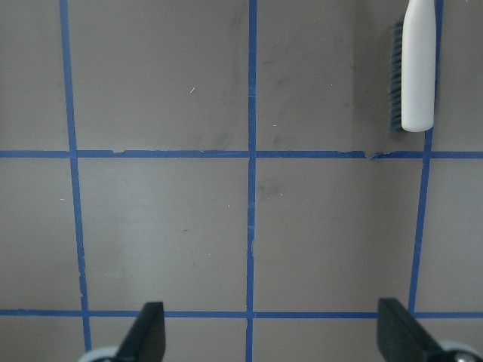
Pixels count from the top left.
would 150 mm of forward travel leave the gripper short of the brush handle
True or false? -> true
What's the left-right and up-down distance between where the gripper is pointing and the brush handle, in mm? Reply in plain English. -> 184 mm to the right and 162 mm up, then it's aligned.
